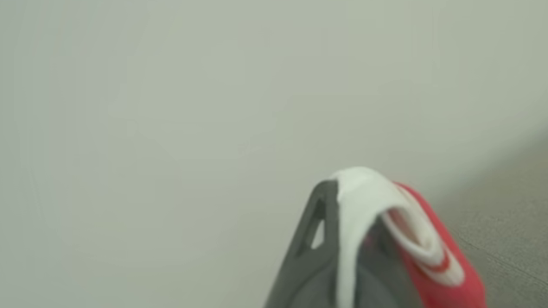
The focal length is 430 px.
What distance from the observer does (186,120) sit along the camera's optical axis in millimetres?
432

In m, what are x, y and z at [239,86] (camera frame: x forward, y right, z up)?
(0.446, -0.034, 0.069)

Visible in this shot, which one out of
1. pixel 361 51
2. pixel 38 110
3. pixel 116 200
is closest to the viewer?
pixel 38 110

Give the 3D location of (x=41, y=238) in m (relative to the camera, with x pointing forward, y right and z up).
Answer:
(0.408, -0.201, -0.074)

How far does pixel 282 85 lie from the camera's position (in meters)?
0.468

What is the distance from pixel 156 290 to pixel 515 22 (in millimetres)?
643

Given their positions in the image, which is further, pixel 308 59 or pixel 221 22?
pixel 308 59

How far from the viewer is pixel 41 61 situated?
1.176 ft

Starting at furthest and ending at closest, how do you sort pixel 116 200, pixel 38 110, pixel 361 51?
pixel 361 51
pixel 116 200
pixel 38 110

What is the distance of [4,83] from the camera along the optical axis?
1.155 feet

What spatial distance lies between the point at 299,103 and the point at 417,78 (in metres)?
0.192

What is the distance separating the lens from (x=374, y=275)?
7.2 cm

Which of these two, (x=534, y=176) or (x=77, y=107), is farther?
(x=534, y=176)

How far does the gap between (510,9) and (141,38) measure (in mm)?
548

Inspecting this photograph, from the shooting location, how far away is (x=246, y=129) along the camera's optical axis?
1.532 ft

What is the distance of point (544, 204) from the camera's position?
0.462 meters

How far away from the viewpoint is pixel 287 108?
0.482 meters

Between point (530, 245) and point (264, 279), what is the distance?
0.322m

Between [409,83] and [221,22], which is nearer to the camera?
[221,22]

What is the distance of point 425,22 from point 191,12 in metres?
0.312

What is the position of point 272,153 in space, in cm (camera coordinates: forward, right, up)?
(49.5, 0.0, 0.1)

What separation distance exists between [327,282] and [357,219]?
0.015m

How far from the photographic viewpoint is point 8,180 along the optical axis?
1.243 ft
